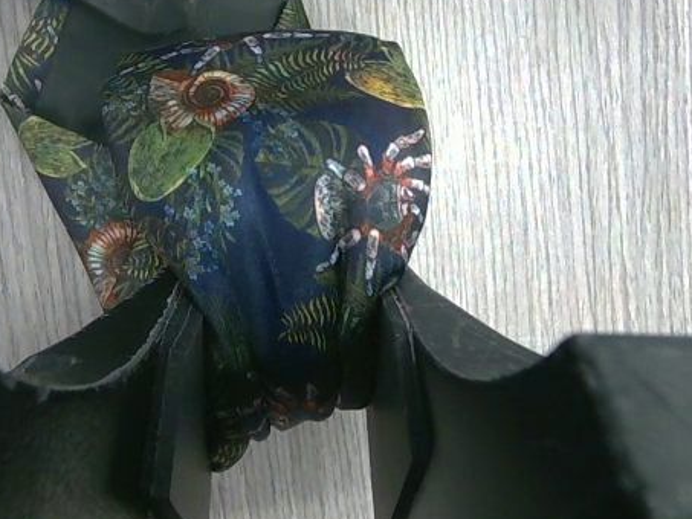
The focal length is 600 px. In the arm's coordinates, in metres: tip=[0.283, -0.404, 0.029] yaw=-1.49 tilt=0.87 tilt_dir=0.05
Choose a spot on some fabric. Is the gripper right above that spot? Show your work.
Fabric: pixel (258, 165)
Where the gripper would land: (291, 250)
Gap right in the image: about -0.007 m
Gap up in the image: about 0.021 m
Image right, in the arm's axes = (cos(yaw), sin(yaw)) = (cos(-1.49), sin(-1.49)) = (0.081, -0.997)
Image up, in the arm's axes = (-sin(yaw), cos(yaw)) = (0.997, 0.081)
Move = gap right * image right + gap up * image up = -0.007 * (0.081, -0.997) + 0.021 * (0.997, 0.081) = (0.020, 0.009) m
New position = tip + move = (0.283, -0.404) + (0.020, 0.009) = (0.303, -0.395) m
Distance to move = sqrt(0.020^2 + 0.009^2) = 0.022 m
Lined up (within 0.02 m)? 0.022 >= 0.02, so no
